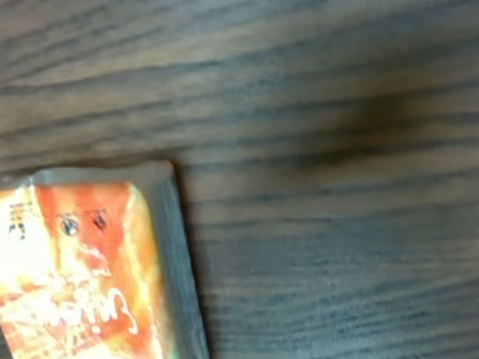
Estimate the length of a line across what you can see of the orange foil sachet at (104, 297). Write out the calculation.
True span ≈ 5.3 cm
Edge pixels: (3, 331), (191, 270)
Span in the image = √((191 - 3)² + (331 - 270)²) = 198 px
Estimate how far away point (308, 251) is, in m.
0.137
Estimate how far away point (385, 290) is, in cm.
13.7
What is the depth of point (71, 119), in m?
0.136
